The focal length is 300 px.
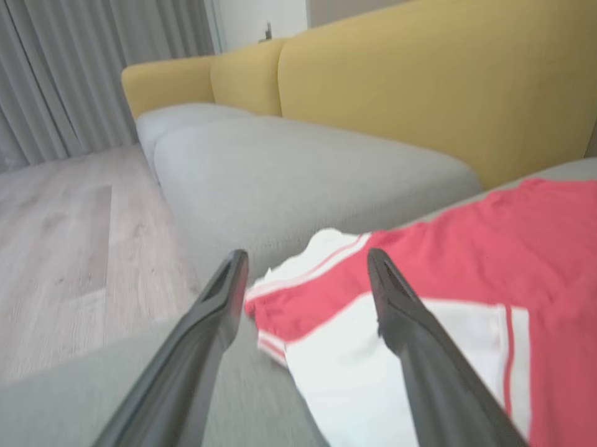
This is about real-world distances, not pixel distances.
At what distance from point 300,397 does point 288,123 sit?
3.375 feet

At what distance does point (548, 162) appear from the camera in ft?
1.99

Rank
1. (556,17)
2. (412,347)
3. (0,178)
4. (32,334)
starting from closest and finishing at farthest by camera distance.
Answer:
(412,347) → (556,17) → (32,334) → (0,178)

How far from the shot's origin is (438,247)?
28.8 cm

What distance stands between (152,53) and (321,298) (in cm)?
340.2

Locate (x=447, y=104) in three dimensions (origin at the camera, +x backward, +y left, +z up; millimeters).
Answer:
(-680, -337, 270)

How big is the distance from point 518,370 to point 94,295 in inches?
41.46

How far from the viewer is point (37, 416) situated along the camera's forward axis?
0.614ft

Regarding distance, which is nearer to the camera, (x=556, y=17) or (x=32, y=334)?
(x=556, y=17)

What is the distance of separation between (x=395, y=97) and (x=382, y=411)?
0.82 meters

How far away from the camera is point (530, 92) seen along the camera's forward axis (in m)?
0.54

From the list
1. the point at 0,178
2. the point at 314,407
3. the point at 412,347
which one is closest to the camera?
the point at 412,347

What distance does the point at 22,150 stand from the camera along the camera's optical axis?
2.65 m

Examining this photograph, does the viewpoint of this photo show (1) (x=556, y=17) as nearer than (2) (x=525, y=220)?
No

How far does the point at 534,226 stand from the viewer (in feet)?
0.97

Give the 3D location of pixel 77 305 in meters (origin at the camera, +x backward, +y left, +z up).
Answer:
(-0.867, 0.642, -0.238)

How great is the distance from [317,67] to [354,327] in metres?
1.10

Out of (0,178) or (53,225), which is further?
(0,178)

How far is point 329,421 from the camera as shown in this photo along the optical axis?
0.499 feet

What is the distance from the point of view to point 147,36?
9.223 feet

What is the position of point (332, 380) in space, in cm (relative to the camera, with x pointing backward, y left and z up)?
(-17.2, -2.0, -9.3)

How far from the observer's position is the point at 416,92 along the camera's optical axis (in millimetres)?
744

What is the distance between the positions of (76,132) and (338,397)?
3.47 metres
